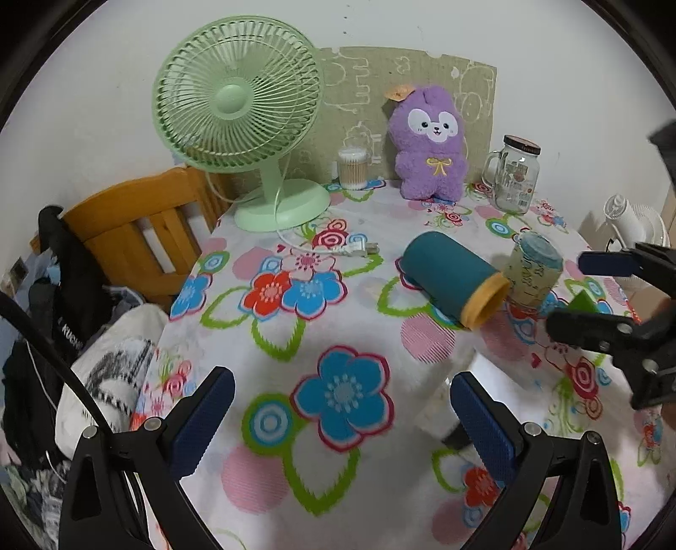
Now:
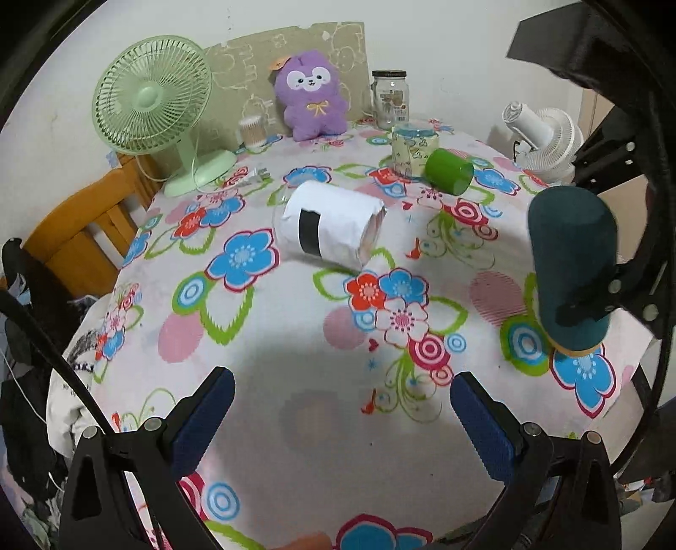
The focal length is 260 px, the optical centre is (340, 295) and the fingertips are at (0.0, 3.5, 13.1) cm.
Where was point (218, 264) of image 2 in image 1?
[310, 393]
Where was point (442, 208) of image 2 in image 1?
[565, 369]
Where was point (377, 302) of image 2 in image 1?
[488, 498]
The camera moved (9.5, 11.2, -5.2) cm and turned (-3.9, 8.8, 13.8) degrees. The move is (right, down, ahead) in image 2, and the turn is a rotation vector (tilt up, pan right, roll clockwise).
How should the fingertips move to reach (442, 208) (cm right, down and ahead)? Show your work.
In image 1: (565, 369)
Lens distortion: too large to triangulate
Estimated depth: about 28.0 cm
Right of the camera: about 12.1 cm
Down from the camera: about -10.3 cm
From the fingertips = (right, down, depth) - fingertips = (12.1, -10.3, 28.0) - (0.0, 3.5, 13.1) = (12.1, -13.8, 14.9) cm
Would closing now pinch that exact spot? no
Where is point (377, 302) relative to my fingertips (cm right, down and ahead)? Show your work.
In image 1: (488, 498)
Lens distortion: too large to triangulate
Estimated depth: about 20.9 cm
Right of the camera = (x - centre x) * depth / focal length = (377 - 340) * 20.9 / 260 = 3.0 cm
Down from the camera = (y - centre y) * depth / focal length = (302 - 295) * 20.9 / 260 = 0.6 cm
From the fingertips = (right, down, depth) - fingertips = (3.0, 0.6, 20.9) - (0.0, 3.5, 13.1) = (3.0, -2.9, 7.8) cm
Would closing now pinch that exact spot? no
